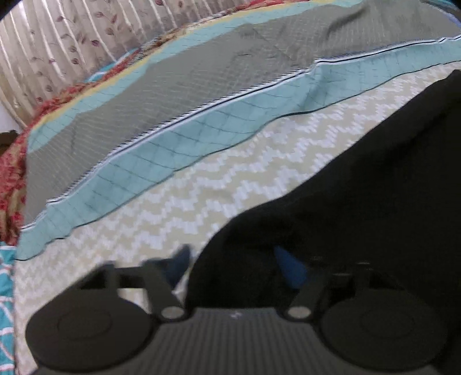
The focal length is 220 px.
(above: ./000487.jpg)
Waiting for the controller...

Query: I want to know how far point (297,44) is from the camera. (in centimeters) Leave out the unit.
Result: 29.5
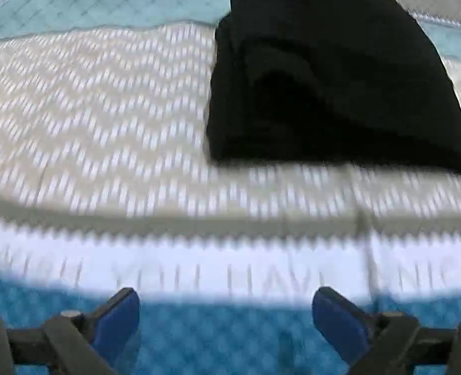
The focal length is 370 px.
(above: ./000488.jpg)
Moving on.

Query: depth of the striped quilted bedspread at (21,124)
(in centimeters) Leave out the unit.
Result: 28.2
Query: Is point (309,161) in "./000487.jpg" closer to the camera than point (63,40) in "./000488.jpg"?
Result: Yes.
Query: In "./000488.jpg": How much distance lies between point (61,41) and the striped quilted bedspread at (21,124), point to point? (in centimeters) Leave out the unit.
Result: 15.6
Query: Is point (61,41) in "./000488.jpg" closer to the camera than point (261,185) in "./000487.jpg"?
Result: No.
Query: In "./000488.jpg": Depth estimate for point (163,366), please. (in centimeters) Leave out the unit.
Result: 17.0
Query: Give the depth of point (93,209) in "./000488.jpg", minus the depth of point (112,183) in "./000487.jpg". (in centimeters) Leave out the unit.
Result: -4.6
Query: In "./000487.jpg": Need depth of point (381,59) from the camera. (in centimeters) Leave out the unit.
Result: 24.3
